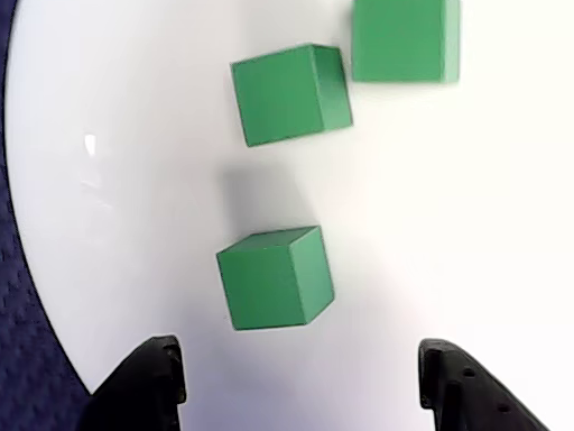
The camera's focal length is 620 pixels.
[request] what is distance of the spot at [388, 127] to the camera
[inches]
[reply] about 6.5 inches
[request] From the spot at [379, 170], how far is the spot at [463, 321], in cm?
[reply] about 4.8 centimetres
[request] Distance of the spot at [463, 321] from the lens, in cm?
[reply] about 16.5 centimetres
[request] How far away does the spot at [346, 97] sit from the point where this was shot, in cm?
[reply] about 16.5 centimetres
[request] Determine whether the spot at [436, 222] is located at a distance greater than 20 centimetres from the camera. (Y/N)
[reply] N
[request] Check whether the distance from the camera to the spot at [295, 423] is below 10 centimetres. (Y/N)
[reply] N
